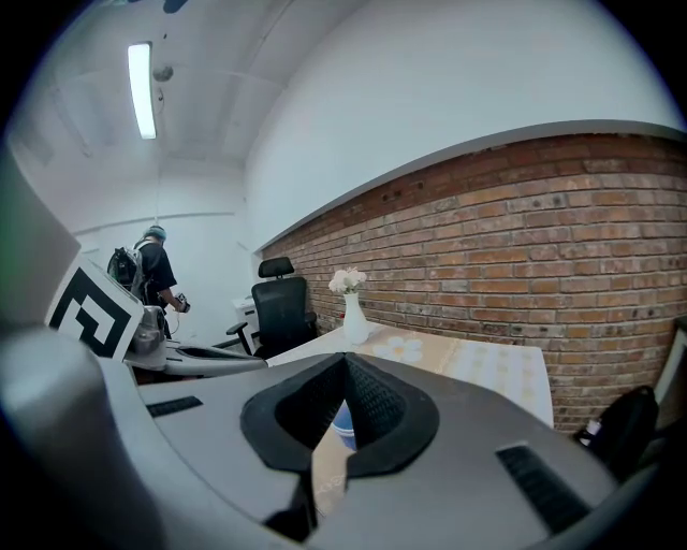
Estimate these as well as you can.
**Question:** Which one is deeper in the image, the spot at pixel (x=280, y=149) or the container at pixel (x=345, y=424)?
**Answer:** The spot at pixel (x=280, y=149)

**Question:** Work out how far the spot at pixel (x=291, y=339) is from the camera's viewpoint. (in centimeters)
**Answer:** ~137.9 centimeters

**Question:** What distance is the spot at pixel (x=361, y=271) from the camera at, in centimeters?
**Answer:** ~100.6 centimeters

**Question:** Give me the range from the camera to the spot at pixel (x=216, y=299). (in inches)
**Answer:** ~84.8 inches

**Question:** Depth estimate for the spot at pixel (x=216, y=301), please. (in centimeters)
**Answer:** ~215.3 centimeters

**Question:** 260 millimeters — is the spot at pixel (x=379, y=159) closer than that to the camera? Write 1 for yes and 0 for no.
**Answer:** 0

